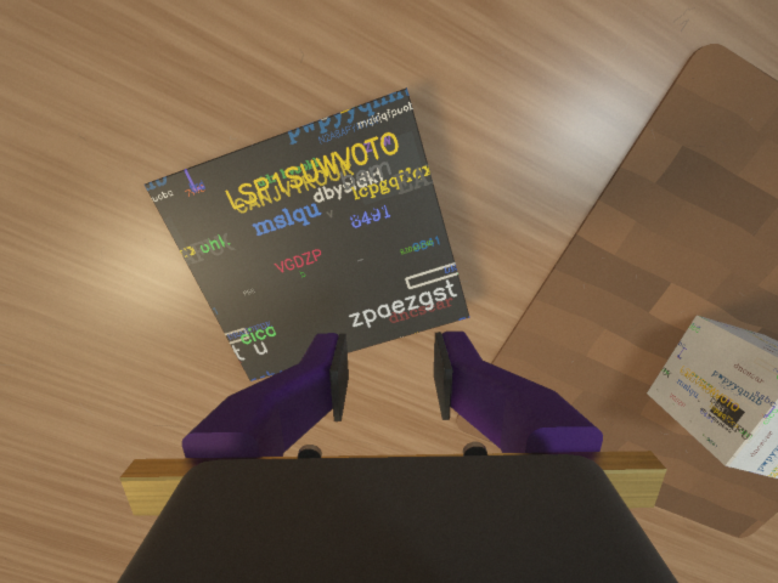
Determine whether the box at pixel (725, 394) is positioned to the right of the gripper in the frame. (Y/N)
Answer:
Y
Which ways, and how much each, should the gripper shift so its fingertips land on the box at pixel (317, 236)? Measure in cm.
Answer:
left 3.9; up 2.5; forward 8.2
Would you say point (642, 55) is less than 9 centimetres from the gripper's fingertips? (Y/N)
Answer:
N
